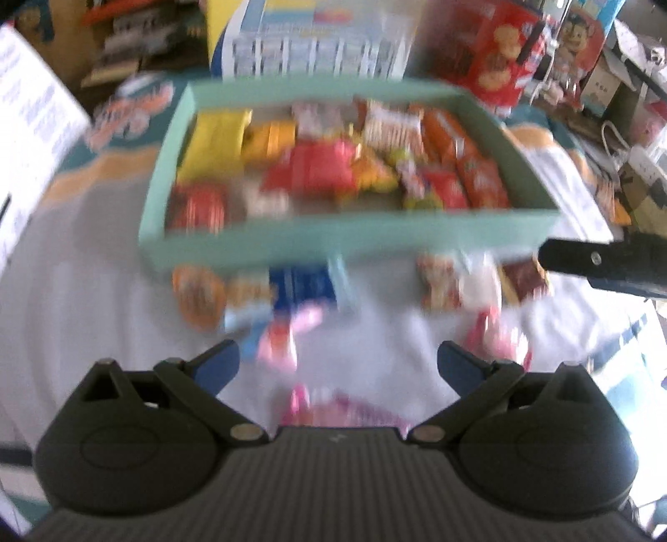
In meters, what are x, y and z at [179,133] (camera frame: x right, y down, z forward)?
(-0.163, -0.140, 0.271)

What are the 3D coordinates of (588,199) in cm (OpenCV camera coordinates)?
(43.0, -11.8, 39.2)

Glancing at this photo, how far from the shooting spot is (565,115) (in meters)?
0.571

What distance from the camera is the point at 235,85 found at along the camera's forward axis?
0.312 meters

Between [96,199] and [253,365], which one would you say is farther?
[96,199]

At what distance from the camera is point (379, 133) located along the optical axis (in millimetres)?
316

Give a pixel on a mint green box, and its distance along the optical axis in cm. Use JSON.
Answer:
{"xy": [292, 244], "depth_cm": 21.7}

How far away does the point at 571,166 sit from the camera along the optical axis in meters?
0.416

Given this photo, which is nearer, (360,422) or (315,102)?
(360,422)

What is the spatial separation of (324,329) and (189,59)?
543mm

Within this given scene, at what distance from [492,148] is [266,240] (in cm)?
31.3

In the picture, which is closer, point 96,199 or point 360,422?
point 360,422

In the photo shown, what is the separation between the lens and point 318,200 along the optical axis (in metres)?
0.279

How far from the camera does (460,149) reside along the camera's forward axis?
1.099ft

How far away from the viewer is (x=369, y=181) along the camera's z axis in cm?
27.6

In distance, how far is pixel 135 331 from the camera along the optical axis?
0.200m

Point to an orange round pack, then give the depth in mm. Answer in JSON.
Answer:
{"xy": [198, 296], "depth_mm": 210}

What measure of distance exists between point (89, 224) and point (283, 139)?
0.224 m

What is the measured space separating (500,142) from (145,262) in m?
0.409

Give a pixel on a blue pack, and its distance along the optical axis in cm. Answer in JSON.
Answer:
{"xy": [302, 286], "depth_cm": 21.1}
